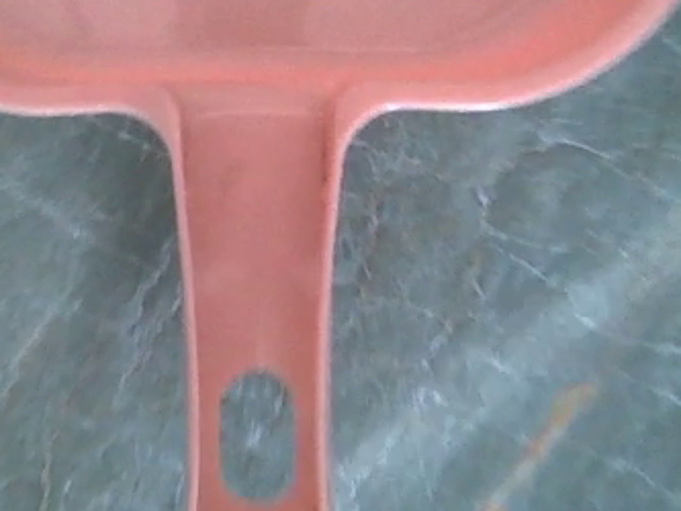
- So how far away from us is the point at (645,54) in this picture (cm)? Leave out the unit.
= 16.1
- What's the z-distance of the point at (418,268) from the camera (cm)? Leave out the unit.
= 16.7
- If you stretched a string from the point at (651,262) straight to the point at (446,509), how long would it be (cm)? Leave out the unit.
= 6.9
